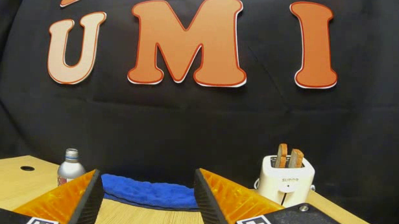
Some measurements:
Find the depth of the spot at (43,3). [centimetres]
73.3 cm
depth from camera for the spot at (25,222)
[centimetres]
5.6 cm
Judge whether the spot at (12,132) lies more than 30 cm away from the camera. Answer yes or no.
yes
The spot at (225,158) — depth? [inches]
26.3 in
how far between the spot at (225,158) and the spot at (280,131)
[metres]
0.202 m
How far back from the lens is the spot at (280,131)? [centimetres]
61.9 cm
